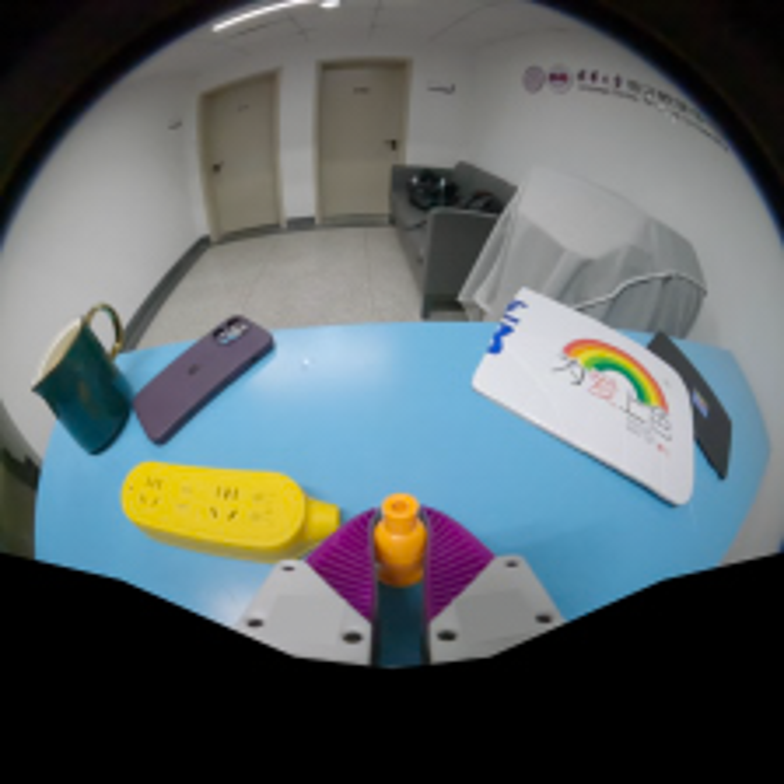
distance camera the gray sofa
56.3 inches, roughly.

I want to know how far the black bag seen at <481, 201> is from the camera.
Roughly 66.9 inches.

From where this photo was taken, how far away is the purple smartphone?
I'd estimate 11.3 inches.

